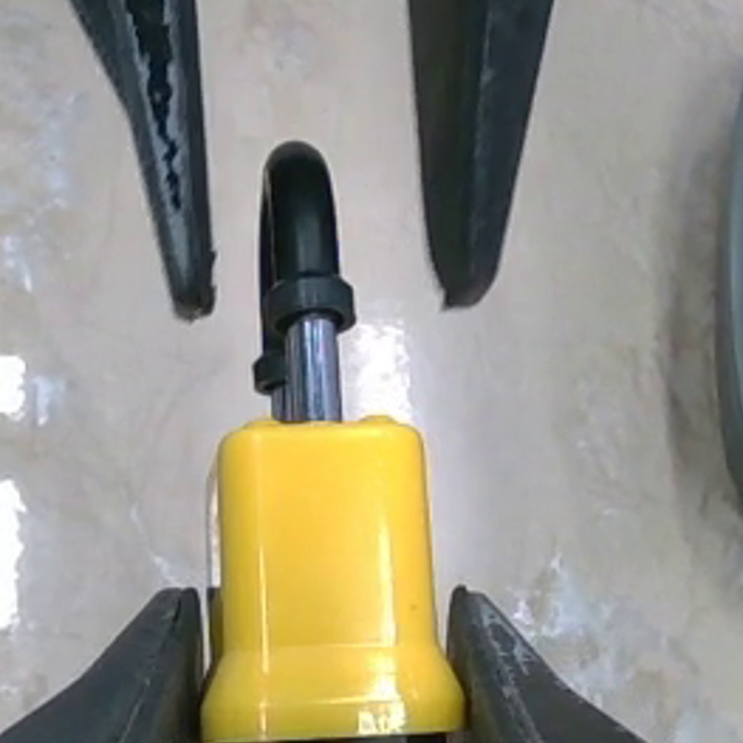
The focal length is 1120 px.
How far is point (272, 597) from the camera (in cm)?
11.7
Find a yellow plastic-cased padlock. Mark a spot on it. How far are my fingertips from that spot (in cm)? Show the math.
Where the fingertips would meet: pixel (331, 617), depth: about 14.9 cm
Yellow plastic-cased padlock: pixel (329, 620), depth: about 11.7 cm
Forward = object depth - fingertip depth = 11.7 - 14.9 = -3.2 cm
Right of the fingertips: about 0.0 cm
Down from the fingertips: about -0.4 cm
Distance = sqrt(forward^2 + right^2 + down^2) = sqrt((-3.2)^2 + 0.0^2 + (-0.4)^2) = 3.2 cm
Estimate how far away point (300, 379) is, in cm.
12.9
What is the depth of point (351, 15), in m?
0.51
